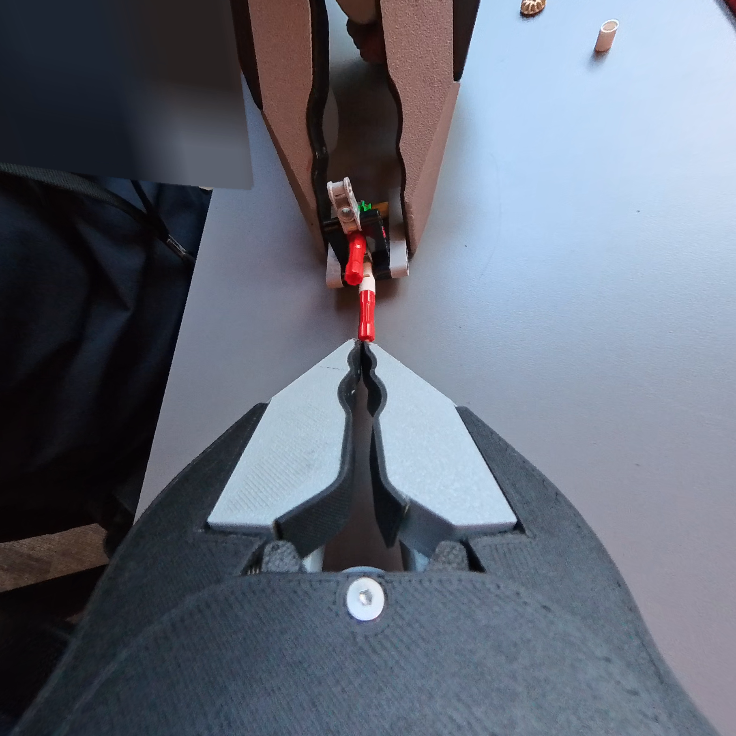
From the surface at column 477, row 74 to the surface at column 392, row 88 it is 9 centimeters.
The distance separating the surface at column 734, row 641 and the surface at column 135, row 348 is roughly 32 centimeters.
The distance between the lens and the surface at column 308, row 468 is 8 centimeters.
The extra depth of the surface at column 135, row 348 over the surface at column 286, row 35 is 11 centimeters.
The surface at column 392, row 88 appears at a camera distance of 13 centimeters.
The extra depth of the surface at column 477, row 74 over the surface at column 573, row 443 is 6 centimeters.
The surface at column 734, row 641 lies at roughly 10 centimeters from the camera.
